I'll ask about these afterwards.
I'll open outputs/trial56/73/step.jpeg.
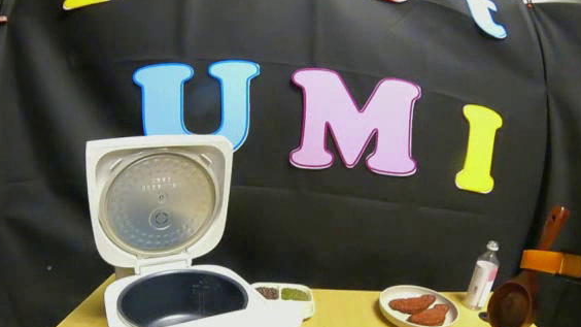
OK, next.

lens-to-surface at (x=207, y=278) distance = 525 mm
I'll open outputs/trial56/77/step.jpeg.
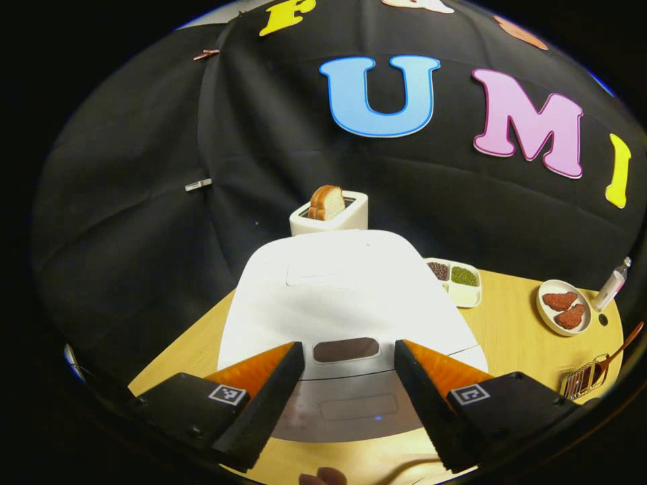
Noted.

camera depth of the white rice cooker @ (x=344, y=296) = 208 mm
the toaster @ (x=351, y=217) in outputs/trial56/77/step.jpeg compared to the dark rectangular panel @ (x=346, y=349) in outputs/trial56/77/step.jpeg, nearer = the dark rectangular panel
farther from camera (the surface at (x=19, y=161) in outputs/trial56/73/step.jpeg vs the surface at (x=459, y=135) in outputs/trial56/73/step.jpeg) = the surface at (x=459, y=135) in outputs/trial56/73/step.jpeg
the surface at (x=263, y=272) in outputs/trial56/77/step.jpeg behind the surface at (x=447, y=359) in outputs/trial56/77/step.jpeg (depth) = 156 mm
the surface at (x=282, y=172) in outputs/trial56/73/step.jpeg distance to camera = 827 mm
